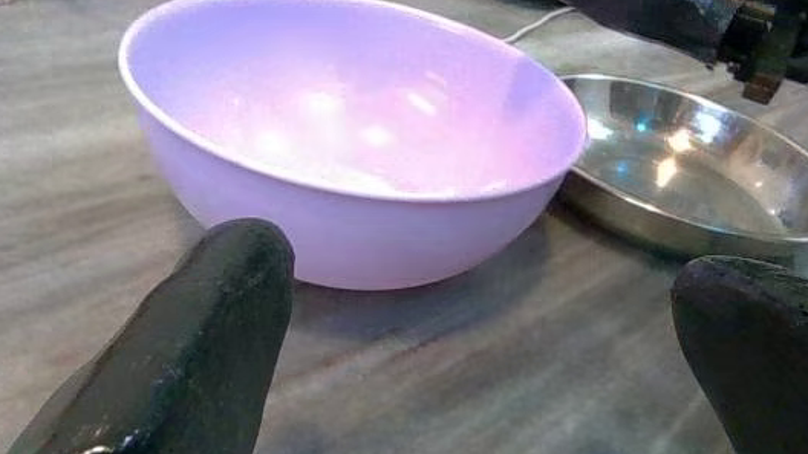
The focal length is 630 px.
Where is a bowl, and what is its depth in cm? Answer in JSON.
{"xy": [354, 119], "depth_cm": 26.4}
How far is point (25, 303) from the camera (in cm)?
17.8
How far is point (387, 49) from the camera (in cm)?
26.5
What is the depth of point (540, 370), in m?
0.202
